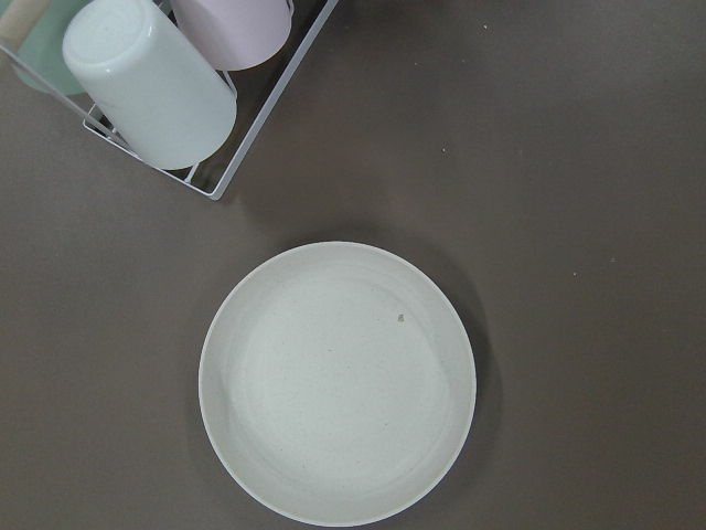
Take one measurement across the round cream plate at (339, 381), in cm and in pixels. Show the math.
Actual size ≈ 19.7 cm
Opposite edges: (199, 384), (475, 384)
Size in pixels = 475 − 199 = 276 px
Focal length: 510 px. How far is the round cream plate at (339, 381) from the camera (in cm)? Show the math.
Distance from the camera = focal length × actual size ÷ size in pixels = 510 × 19.7 ÷ 276 = 36.4 cm
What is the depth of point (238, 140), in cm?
42.3
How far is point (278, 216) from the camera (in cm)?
41.3
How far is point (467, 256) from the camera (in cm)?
39.5
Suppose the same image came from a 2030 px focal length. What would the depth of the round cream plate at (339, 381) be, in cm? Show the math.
Distance from the camera = focal length × actual size ÷ size in pixels = 2030 × 19.7 ÷ 276 = 144.9 cm
